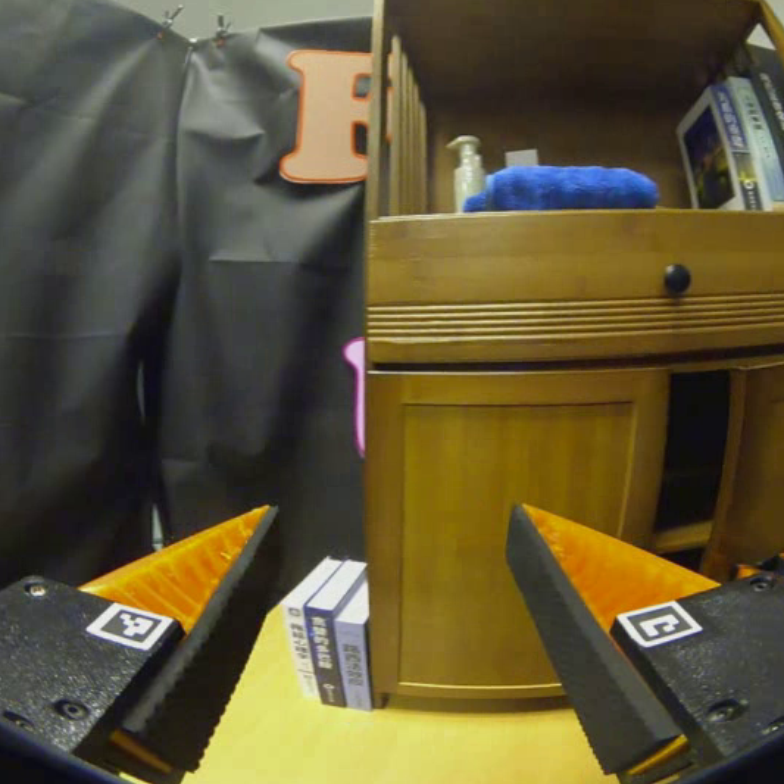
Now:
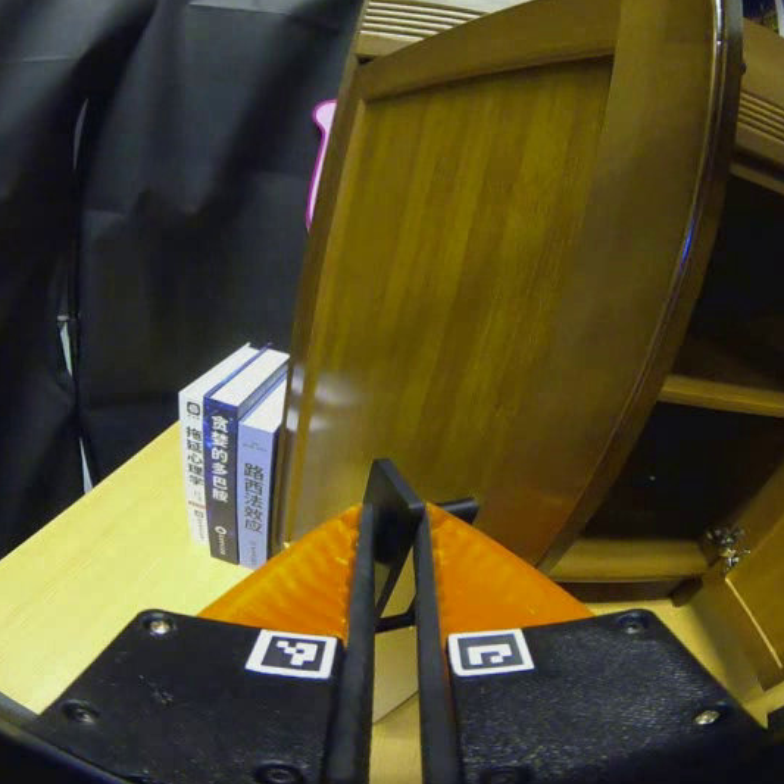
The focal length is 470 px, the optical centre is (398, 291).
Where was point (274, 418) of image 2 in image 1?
[362, 613]
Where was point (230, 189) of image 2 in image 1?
[285, 426]
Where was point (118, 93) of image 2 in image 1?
[167, 354]
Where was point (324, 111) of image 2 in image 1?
[353, 350]
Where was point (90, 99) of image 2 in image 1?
[144, 361]
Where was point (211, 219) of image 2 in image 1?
[274, 454]
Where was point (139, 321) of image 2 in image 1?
hidden
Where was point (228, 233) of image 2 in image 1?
[292, 463]
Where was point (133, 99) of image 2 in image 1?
[181, 358]
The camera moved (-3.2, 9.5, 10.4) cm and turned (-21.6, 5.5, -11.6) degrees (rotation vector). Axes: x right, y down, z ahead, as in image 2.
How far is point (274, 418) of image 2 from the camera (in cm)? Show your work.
In image 1: (362, 613)
Lens distortion: too large to triangulate
Estimated depth ≈ 41.6 cm
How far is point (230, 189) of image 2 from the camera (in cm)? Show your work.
In image 1: (285, 426)
Lens distortion: too large to triangulate
Estimated depth ≈ 65.9 cm
